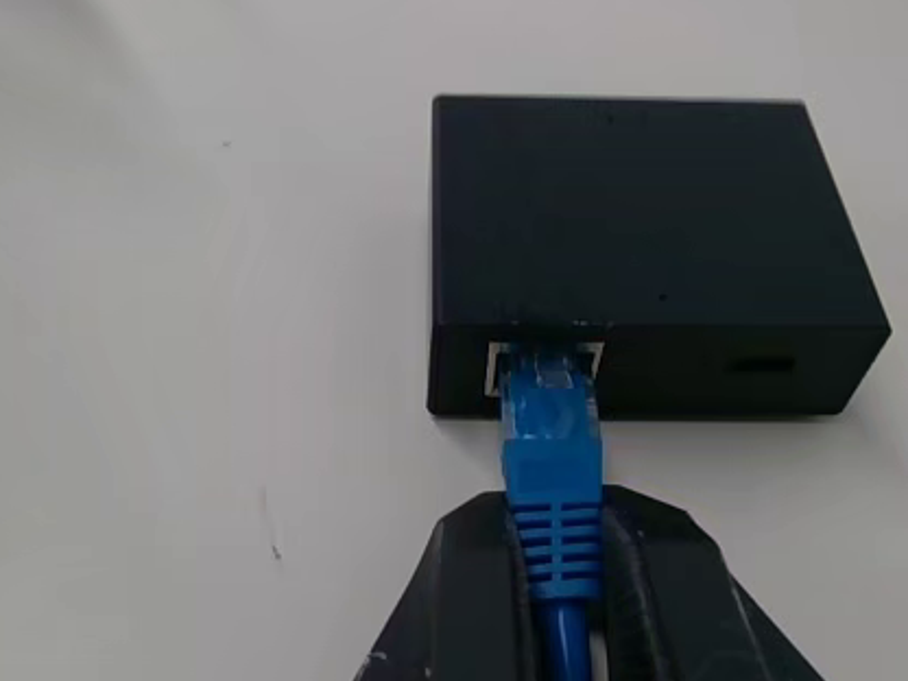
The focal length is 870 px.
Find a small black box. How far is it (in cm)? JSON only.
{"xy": [644, 252], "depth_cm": 10.6}
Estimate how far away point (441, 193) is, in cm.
11.1
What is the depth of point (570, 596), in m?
0.09
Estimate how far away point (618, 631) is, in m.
0.08
